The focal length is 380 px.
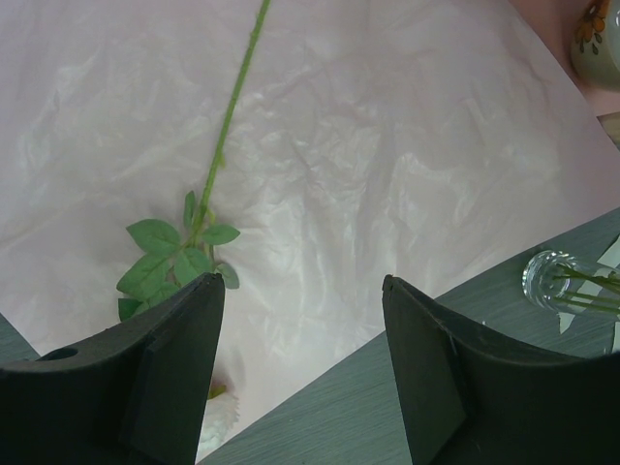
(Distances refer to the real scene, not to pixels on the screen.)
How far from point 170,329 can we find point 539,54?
412mm

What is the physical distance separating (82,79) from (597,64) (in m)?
0.462

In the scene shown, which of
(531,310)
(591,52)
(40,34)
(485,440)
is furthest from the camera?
(531,310)

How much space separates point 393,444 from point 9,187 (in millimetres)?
454

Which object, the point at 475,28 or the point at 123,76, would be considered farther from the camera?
the point at 475,28

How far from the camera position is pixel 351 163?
0.377 metres

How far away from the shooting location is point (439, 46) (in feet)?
1.217

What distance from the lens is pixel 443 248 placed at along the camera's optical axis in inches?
15.49

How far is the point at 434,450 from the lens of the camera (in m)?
0.090

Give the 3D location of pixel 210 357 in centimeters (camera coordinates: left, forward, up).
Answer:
(3.5, 13.1, -4.3)

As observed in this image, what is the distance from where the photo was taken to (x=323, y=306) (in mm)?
387

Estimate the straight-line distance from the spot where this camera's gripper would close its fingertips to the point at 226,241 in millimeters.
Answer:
205

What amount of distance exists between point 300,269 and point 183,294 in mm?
263

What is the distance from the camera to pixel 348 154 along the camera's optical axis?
376 mm

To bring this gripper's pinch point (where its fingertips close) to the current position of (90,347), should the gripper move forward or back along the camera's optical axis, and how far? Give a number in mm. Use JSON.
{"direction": "back", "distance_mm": 72}

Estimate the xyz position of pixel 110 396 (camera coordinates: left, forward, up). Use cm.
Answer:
(3.4, 6.4, -2.7)

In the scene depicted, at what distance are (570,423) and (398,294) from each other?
74mm

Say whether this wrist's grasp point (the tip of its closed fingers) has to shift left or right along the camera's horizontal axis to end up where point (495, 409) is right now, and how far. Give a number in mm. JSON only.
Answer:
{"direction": "right", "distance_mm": 33}

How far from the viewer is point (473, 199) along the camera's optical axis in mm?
383

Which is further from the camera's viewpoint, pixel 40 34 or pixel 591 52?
pixel 591 52

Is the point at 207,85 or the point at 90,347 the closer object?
the point at 90,347

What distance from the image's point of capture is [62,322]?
335mm

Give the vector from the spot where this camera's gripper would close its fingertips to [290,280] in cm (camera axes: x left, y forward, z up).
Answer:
(1.7, 22.8, -2.7)

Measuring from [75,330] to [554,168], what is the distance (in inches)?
18.48

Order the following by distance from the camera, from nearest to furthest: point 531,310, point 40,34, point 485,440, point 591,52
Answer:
1. point 485,440
2. point 40,34
3. point 591,52
4. point 531,310

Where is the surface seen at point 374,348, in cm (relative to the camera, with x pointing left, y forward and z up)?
(-6.8, 40.7, -12.2)

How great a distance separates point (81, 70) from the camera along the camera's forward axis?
315mm
